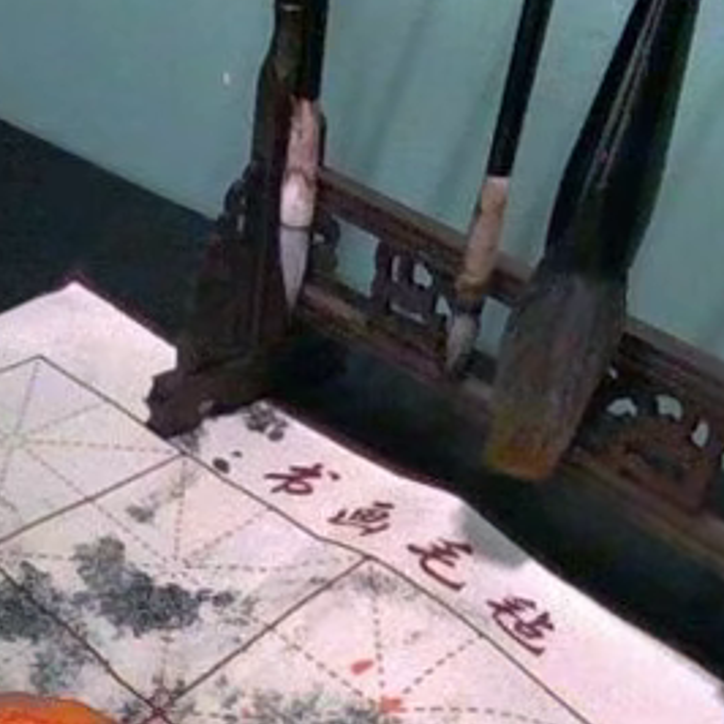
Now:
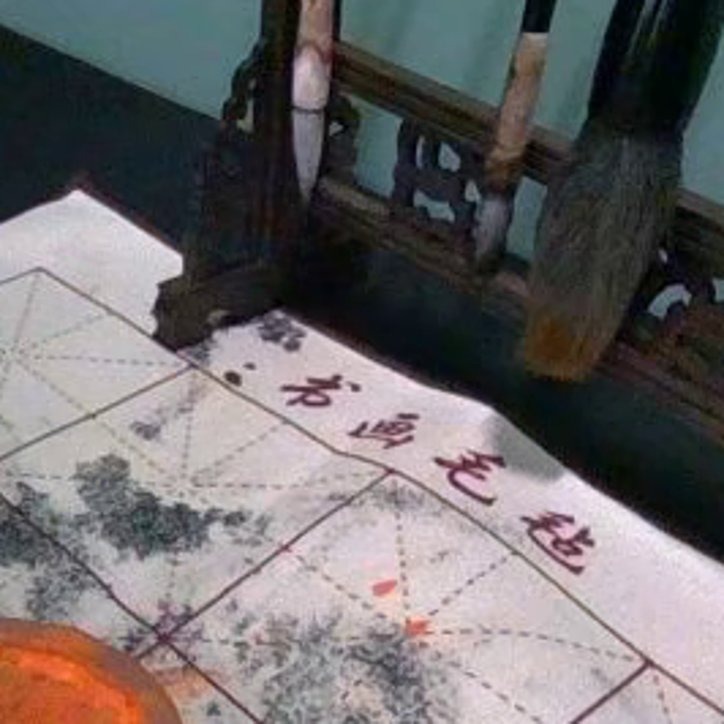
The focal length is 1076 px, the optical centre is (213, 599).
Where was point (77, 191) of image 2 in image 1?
[74, 284]
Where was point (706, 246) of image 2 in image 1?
[650, 367]
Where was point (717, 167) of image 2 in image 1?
[658, 293]
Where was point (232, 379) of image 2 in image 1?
[221, 466]
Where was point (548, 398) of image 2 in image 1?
[512, 493]
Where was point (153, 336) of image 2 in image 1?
[147, 424]
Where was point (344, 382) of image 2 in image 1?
[324, 471]
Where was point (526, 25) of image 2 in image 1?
[491, 170]
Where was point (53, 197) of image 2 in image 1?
[51, 288]
